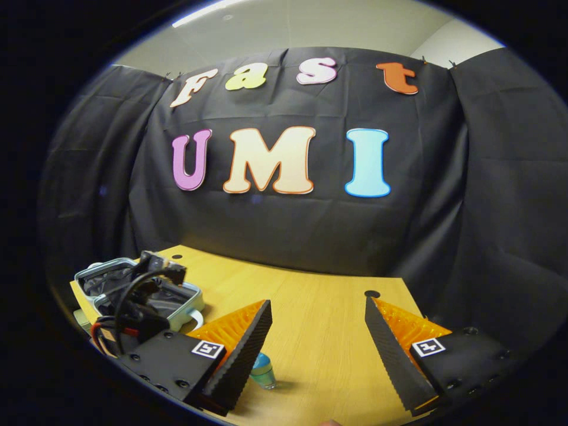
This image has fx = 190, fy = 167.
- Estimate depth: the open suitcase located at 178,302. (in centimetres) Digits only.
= 42.6
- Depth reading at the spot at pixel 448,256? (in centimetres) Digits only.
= 58.6
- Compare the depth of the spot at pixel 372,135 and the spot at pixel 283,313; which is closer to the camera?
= spot at pixel 283,313
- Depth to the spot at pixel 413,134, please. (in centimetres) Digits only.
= 58.8
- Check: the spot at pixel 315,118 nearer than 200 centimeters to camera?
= yes
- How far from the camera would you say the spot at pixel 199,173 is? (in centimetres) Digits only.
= 80.2
